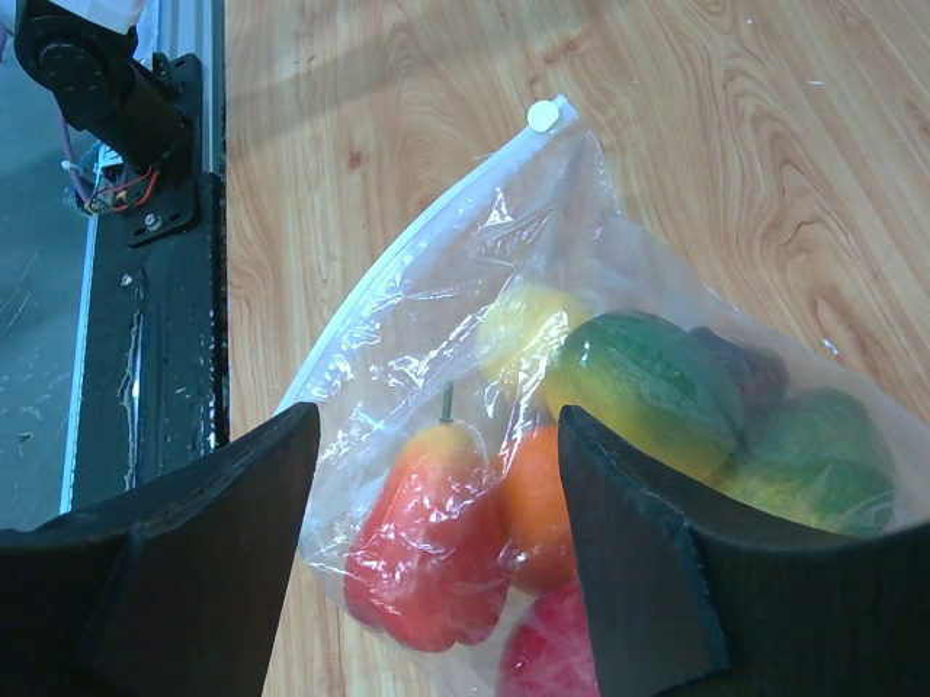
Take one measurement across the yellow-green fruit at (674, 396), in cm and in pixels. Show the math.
Actual size ~ 7.1 cm
Edges: (561, 347), (740, 425)
Apparent size = sqrt((740 - 561)**2 + (425 - 347)**2) = 195 px
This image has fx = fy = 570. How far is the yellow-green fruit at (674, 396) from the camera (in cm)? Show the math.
Distance from the camera = focal length * actual size / apparent size = 570 * 7.1 / 195 = 20.8 cm
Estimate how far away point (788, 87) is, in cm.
33.6
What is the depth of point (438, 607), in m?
0.187
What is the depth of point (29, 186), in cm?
54.6
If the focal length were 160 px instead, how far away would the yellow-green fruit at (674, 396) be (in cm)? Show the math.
Distance from the camera = focal length * actual size / apparent size = 160 * 7.1 / 195 = 5.8 cm
